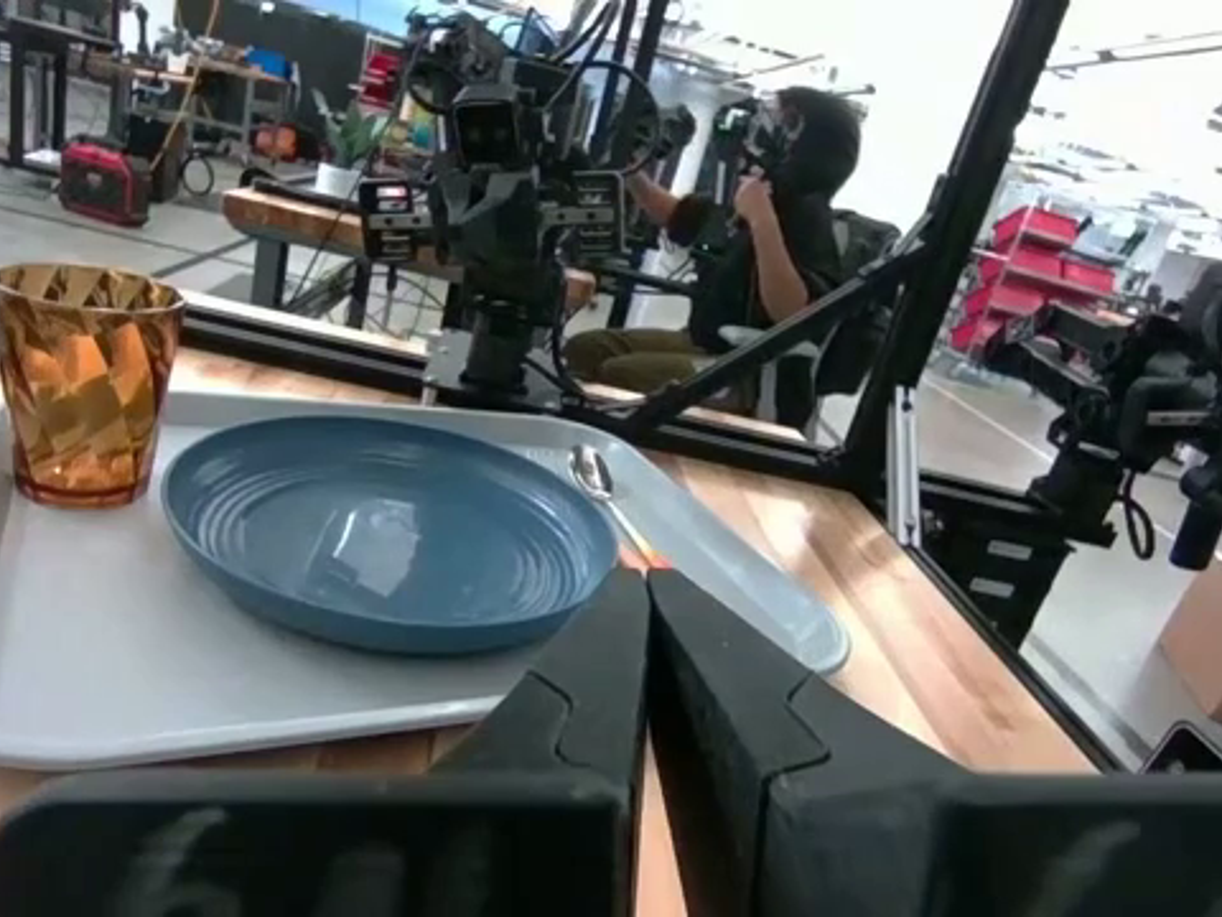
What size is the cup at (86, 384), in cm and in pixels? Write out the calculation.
True span ≈ 13.3 cm
Edges: (86, 268), (86, 505)
Span in pixels = 505 - 268 = 237 px
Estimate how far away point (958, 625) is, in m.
0.579
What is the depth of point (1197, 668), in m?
2.661
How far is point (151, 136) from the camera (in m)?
4.900
